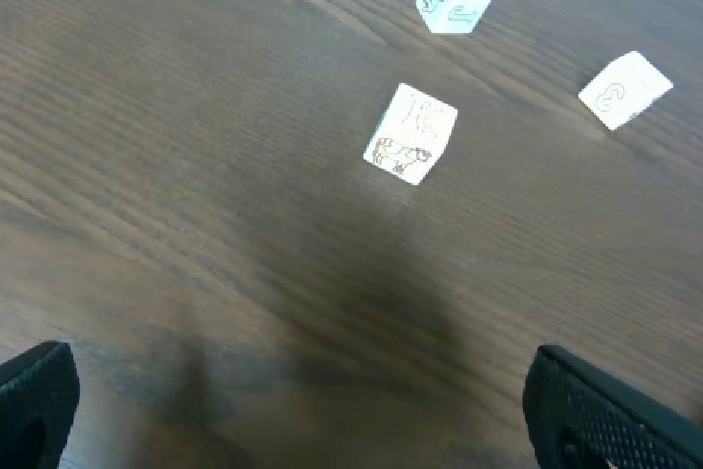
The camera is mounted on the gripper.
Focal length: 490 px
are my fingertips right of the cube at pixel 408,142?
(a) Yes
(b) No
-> b
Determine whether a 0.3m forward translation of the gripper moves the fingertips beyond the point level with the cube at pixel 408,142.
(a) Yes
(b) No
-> a
